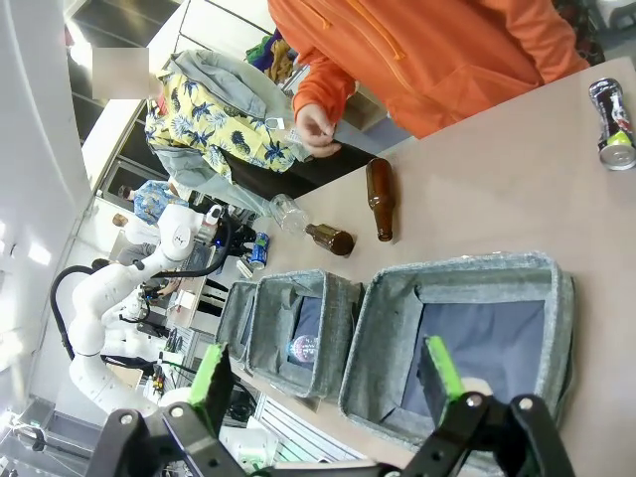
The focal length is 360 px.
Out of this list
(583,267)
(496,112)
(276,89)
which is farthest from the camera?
(276,89)

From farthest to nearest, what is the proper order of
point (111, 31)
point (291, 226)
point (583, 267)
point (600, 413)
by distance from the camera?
1. point (111, 31)
2. point (291, 226)
3. point (583, 267)
4. point (600, 413)

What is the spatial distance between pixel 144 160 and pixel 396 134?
14.679 feet

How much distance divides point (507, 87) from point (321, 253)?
21.97 inches

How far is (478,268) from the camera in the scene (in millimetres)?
382

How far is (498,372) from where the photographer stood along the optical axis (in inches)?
14.51

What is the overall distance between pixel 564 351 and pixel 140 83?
136.2 cm

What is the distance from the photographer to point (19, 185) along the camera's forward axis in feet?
8.016

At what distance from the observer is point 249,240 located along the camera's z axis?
1.160 m

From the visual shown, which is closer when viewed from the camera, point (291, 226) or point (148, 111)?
point (291, 226)

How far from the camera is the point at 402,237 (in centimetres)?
63.1

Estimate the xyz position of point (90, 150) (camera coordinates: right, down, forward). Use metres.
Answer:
(-3.450, -1.449, 4.550)

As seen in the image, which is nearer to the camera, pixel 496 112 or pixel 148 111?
pixel 496 112

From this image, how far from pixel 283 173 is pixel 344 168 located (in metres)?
0.228

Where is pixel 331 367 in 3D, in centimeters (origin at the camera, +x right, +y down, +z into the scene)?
(2.2, 19.9, 56.5)

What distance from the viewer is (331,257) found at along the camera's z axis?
2.710ft

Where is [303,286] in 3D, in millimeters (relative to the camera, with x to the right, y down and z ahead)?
(-30, 84, 736)

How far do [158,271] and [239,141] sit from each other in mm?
534

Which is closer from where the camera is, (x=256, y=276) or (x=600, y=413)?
(x=600, y=413)

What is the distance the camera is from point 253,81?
114.4 centimetres

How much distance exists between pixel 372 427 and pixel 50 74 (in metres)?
3.404

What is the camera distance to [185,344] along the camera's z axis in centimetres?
241.1

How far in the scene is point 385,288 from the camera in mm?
523
